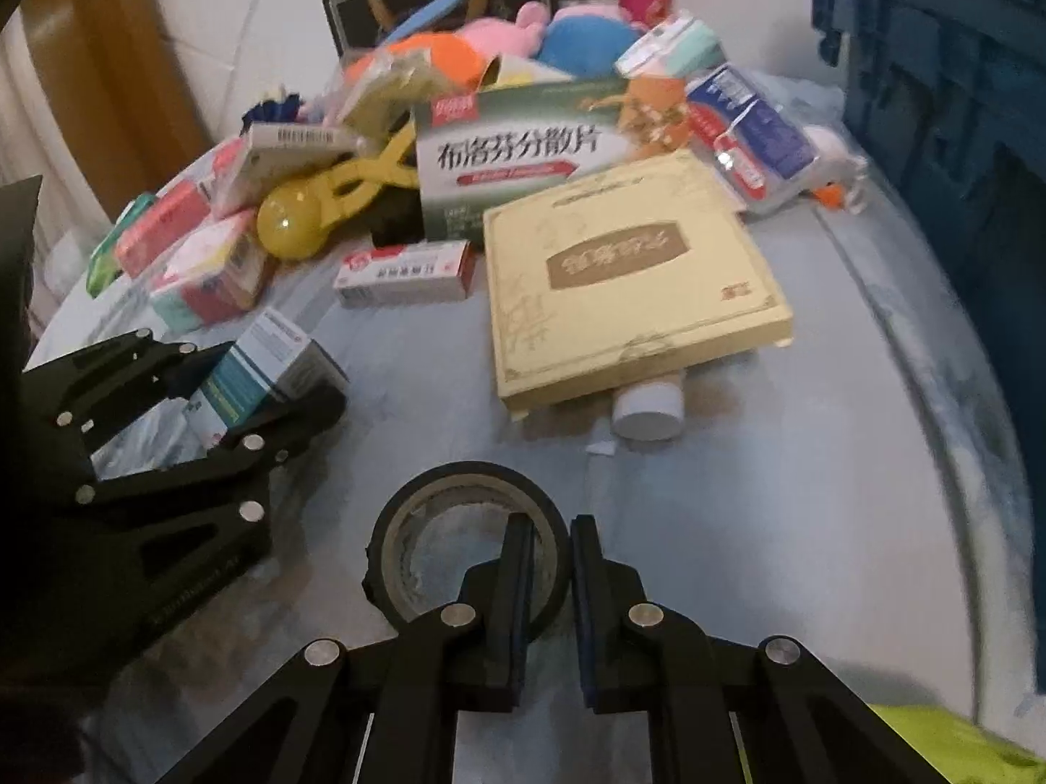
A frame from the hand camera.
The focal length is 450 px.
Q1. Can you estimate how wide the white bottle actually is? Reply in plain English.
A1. About 2.4 centimetres.

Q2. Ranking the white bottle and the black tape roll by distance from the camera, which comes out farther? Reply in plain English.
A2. I think the white bottle.

